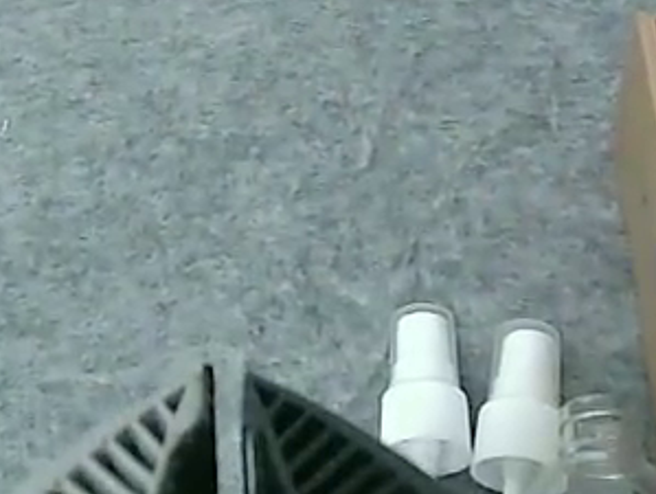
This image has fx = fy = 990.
Query: From the camera's viewpoint, is the spot at 347,121 closer in than the spot at 582,317?
Result: no
Query: Depth reading at the spot at 411,229?
Result: The spot at 411,229 sits about 32.0 cm away.
Query: What is the depth value of the spot at 266,312?
Result: It's 30.6 cm away.
